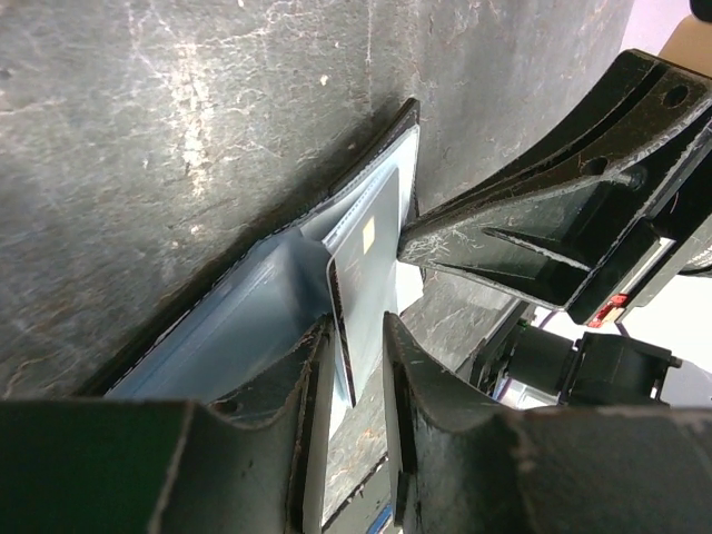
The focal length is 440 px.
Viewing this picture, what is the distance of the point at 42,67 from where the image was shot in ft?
0.23

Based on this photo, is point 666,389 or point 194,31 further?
point 666,389

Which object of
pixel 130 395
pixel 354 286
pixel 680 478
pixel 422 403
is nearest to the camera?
pixel 680 478

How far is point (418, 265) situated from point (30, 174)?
13.7 centimetres

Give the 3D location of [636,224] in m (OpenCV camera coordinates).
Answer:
(0.107, -0.017, 0.169)

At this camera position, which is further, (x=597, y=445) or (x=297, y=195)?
(x=297, y=195)

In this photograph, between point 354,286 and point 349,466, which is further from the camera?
point 349,466

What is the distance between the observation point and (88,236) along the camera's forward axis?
0.09 meters

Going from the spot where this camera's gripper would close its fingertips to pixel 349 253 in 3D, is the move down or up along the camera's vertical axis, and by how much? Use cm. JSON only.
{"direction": "up", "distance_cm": 2.4}

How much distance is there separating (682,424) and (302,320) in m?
0.12

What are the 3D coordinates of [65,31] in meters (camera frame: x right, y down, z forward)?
(-0.050, -0.040, 0.072)

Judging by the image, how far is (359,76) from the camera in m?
0.14

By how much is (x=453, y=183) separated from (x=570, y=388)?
29.7cm

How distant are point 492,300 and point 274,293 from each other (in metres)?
0.30

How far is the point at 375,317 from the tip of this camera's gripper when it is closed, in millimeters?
28

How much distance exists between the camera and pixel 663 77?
0.514 feet

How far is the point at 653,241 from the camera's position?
0.535ft

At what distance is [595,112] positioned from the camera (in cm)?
17.3

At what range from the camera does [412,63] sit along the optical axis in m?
0.16

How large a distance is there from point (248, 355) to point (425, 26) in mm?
134

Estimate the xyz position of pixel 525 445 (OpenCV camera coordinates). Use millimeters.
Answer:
(12, 13, 32)

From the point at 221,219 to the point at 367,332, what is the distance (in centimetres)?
8.1

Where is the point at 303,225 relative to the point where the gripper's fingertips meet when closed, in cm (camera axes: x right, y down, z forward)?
(-1.5, -3.2, -2.5)

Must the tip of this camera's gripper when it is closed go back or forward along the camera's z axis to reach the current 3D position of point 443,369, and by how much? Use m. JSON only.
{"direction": "back", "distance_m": 0.054}

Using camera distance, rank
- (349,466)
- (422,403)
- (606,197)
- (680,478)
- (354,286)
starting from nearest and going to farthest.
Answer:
1. (680,478)
2. (422,403)
3. (354,286)
4. (606,197)
5. (349,466)

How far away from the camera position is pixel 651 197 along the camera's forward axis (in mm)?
161

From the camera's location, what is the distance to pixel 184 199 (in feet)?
0.33
